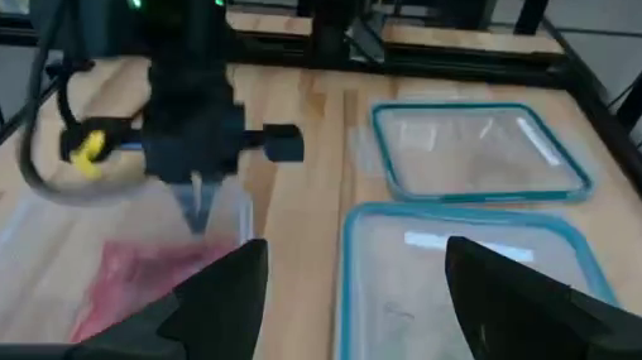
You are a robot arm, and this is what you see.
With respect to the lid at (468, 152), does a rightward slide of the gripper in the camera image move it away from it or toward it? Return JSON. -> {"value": "toward it"}
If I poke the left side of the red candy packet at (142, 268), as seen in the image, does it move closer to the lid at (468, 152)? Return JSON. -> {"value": "yes"}
